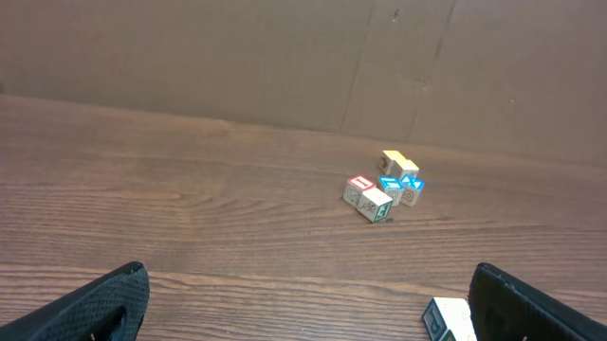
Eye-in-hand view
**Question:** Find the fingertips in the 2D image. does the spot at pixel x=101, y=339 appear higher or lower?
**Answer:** The spot at pixel x=101, y=339 is lower in the 2D image.

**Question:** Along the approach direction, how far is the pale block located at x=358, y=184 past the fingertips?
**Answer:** That'd be 293 mm.

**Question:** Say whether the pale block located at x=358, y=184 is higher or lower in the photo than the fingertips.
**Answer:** In the photo, the pale block located at x=358, y=184 appears higher than the fingertips.

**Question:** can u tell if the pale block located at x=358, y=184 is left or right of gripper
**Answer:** Easy: right.

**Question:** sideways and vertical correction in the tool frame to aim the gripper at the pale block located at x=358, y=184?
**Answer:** Move 73 mm right and 126 mm down.

